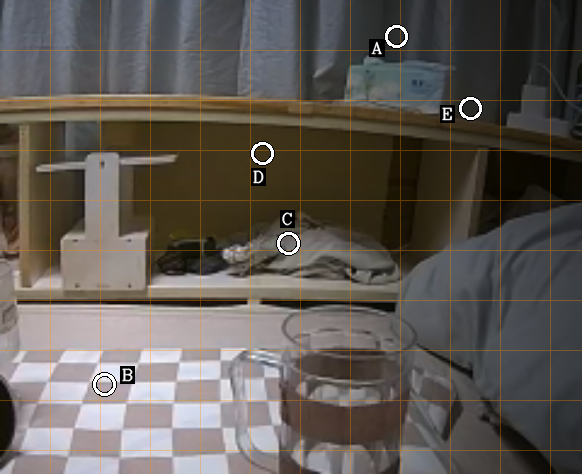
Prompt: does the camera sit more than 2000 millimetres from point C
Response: nope

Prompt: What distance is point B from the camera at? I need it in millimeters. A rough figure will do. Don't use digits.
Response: five hundred four millimetres

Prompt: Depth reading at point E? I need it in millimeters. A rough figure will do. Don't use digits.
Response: one thousand one hundred eighty-eight millimetres

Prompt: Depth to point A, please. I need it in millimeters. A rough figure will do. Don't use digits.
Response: one thousand one hundred eighty-three millimetres

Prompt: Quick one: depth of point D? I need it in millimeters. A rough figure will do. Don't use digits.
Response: one thousand one hundred fourteen millimetres

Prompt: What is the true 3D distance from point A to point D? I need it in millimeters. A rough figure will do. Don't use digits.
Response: three hundred seventy-six millimetres

